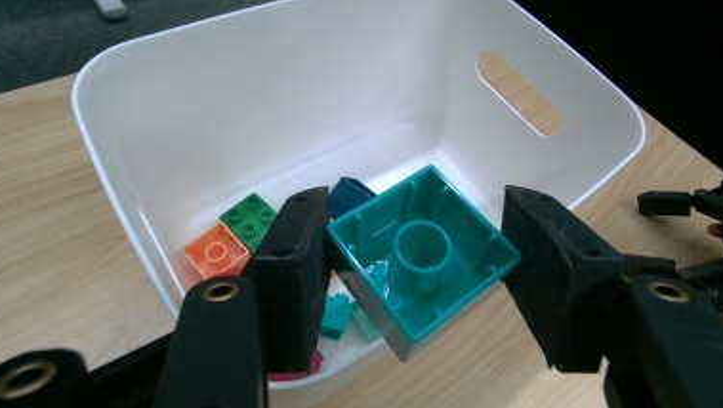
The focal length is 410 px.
- depth of the surface at (x=388, y=117): 0.373 m
- depth of the surface at (x=325, y=56): 0.278 m
- depth of the surface at (x=42, y=347): 0.256 m
- depth of the surface at (x=105, y=170): 0.164 m
